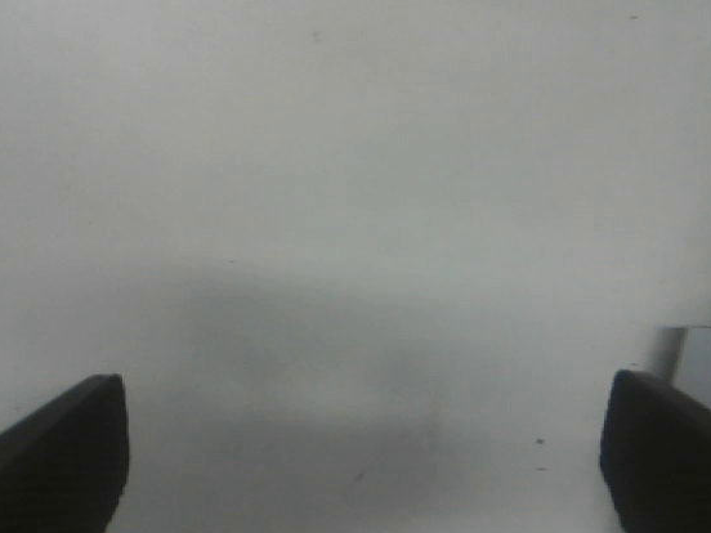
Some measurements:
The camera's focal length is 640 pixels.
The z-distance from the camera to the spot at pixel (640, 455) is 108mm.
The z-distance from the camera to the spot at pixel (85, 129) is 186mm.
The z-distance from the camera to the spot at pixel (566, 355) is 254mm.
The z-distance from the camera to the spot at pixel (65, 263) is 192mm.
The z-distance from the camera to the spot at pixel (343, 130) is 208mm.
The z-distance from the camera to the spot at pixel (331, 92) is 204mm.
